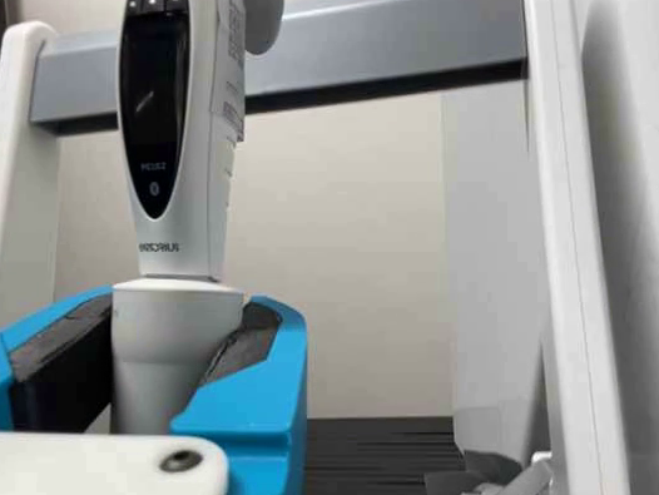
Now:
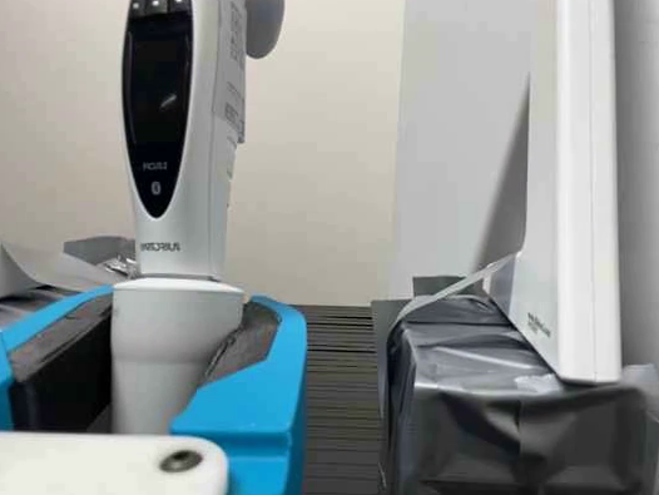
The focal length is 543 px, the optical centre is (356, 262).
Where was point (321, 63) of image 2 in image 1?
[378, 169]
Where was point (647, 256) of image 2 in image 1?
out of view
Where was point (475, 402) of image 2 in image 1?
out of view
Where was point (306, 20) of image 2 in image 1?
[361, 133]
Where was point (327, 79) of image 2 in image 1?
[385, 183]
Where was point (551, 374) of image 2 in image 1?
out of view
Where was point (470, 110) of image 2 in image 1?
[505, 275]
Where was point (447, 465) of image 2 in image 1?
out of view
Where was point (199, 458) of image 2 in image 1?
on the gripper
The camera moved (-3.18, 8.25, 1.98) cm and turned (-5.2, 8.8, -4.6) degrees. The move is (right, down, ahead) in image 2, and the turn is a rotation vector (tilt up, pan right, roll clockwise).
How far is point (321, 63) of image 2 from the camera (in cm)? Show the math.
Match in image 1: (378, 169)
Lens distortion: small
Corrected for the turn = (378, 169) rotated by (5.2, -8.8, 4.6) degrees = (304, 115)
Parallax in y = 115 - 63 = 52 px
Pixels from centre = 115 - 262 = -147 px
Depth = (focal length * move down - pixels from centre * move ahead) / parallax = (543 * 8.25 - (-147) * 1.98) / 52 = (4479.75 - (-291.06)) / 52 = 4770.81 / 52 = 91.7 cm
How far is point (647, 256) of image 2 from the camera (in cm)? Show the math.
Match in image 1: out of view, so can't triangulate
Depth ≈ 22.3 cm
